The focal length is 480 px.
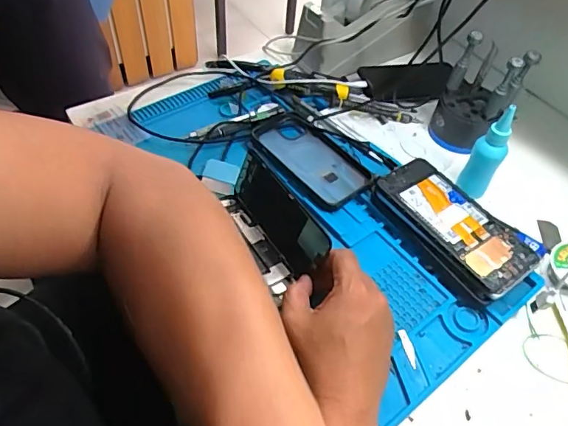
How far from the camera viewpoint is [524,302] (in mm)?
469

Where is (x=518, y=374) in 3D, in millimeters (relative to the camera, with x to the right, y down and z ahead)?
(216, 148, 437)

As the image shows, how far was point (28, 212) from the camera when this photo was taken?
26.9 centimetres

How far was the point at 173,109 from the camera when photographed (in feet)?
2.14

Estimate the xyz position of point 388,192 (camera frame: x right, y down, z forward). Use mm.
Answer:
(113, -22, 515)

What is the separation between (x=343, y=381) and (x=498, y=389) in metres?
0.17

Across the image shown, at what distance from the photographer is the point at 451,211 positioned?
0.50 m

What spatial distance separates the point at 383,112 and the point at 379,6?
0.16 m

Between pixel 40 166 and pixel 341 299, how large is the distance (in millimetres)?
236

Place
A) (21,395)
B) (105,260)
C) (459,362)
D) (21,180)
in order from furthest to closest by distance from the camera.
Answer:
(459,362) → (21,395) → (105,260) → (21,180)

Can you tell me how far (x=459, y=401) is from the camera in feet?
1.35

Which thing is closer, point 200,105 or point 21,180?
point 21,180

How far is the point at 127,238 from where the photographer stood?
28.7 centimetres

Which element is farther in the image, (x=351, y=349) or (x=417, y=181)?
(x=417, y=181)

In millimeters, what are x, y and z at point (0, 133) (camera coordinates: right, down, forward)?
(-166, -46, 279)

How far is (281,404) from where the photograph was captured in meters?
0.23

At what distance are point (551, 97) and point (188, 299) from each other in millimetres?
566

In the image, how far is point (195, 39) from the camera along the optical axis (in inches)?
107.99

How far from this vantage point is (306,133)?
60.3 cm

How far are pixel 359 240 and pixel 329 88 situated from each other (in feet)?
0.77

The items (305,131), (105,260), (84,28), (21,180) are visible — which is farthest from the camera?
(84,28)

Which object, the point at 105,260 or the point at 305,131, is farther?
the point at 305,131

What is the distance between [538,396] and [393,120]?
0.37 meters
